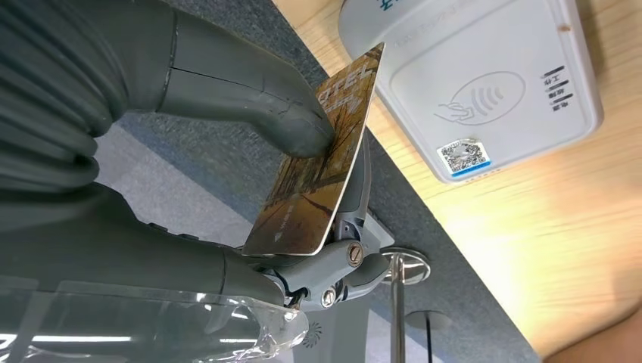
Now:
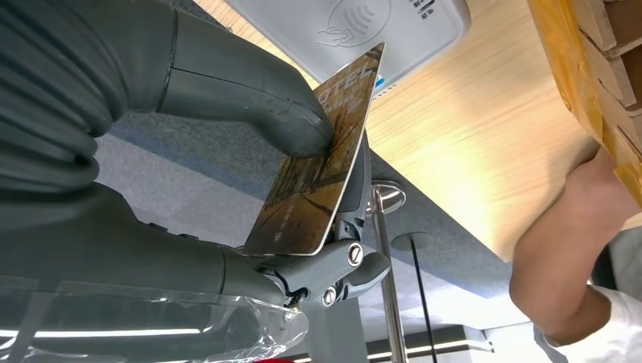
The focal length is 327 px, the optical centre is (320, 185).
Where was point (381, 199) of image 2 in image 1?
[404, 267]
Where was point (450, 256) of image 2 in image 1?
[466, 345]
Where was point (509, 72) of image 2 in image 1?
[616, 175]
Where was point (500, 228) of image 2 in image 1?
[558, 336]
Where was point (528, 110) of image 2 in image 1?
[627, 218]
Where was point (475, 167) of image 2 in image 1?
[548, 266]
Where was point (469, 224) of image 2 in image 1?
[524, 324]
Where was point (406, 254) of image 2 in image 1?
[420, 332]
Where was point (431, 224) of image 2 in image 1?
[451, 306]
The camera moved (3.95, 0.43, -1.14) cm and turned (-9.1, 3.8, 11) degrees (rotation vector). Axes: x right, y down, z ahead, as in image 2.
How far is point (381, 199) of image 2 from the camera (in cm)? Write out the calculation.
Match in image 1: (404, 267)
Lens distortion: small
Without the rotation = (404, 267) rotated by (9.1, -3.8, -11) degrees = (388, 198)
Shift in x = 388 − 381 = 7 px, too small to triangulate
Estimated depth ≈ 178.3 cm
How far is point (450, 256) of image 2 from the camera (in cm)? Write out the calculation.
Match in image 1: (466, 345)
Lens distortion: small
Without the rotation = (466, 345) rotated by (9.1, -3.8, -11) degrees = (454, 256)
Shift in x = 454 − 450 = 4 px, too small to triangulate
Estimated depth ≈ 260.0 cm
